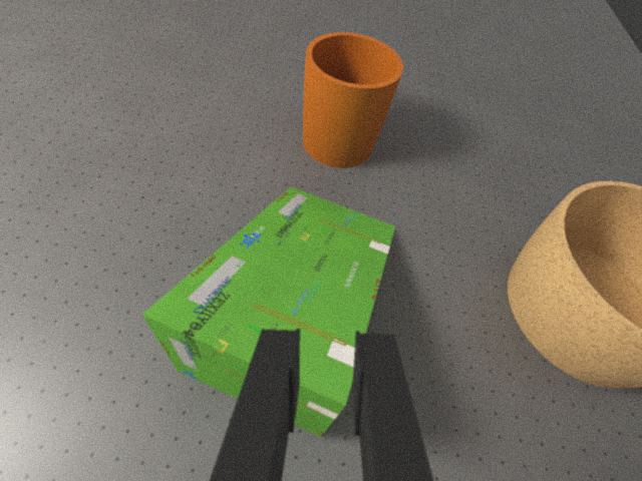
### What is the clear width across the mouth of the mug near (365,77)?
Around 0.073 m

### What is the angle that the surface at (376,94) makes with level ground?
Around 88 degrees

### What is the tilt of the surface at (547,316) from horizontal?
Around 85 degrees

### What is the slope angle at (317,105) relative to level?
Around 87 degrees

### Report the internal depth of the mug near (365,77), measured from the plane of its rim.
Around 0.089 m

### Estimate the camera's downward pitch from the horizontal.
Around 55 degrees

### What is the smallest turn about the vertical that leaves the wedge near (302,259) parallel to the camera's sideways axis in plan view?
Around 68 degrees

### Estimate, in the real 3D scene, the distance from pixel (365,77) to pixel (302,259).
Around 0.210 m

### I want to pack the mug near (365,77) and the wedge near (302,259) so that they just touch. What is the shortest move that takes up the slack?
Around 0.041 m

